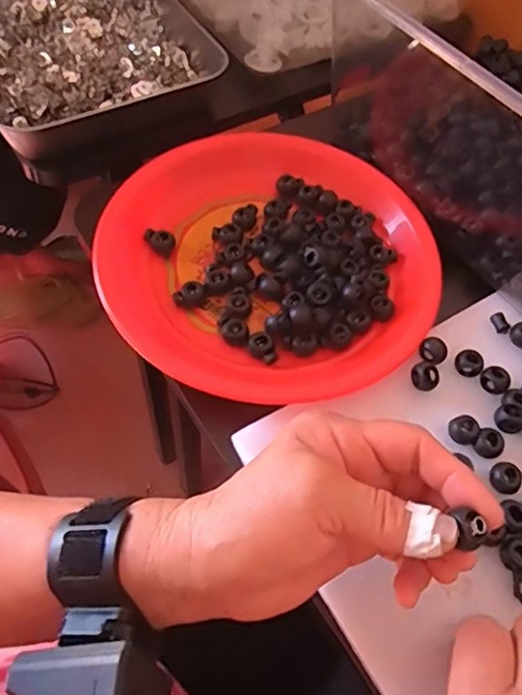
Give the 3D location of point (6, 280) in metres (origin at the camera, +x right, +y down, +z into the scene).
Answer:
(-0.530, -0.142, 1.255)

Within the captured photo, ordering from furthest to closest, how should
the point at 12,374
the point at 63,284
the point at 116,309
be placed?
the point at 63,284 > the point at 12,374 > the point at 116,309

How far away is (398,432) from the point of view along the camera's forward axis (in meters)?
0.273

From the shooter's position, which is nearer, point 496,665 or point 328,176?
point 496,665

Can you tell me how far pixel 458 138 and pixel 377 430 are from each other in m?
0.282

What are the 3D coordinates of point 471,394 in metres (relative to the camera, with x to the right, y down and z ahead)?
(0.131, 0.029, 0.370)

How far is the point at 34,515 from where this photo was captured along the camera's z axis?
30.2cm

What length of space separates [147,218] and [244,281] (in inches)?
3.57

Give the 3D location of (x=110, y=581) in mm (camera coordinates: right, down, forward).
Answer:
(-65, 101, 268)

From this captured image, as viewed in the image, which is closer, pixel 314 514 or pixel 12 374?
pixel 314 514

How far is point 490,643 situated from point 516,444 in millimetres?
129

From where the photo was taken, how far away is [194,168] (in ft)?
1.470

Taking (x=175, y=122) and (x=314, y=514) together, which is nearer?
(x=314, y=514)

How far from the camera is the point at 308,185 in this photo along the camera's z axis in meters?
0.455

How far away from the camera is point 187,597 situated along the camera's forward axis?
26.6 cm

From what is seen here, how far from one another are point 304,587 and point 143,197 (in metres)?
0.288

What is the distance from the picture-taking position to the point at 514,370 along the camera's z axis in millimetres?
376

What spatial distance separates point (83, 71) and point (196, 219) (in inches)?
6.59

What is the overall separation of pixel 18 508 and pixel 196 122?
0.339 meters

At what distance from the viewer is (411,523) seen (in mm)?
252

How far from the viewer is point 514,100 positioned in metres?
0.309

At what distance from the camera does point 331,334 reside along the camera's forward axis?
0.387 metres

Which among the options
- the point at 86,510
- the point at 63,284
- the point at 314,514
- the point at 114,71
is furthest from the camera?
the point at 63,284
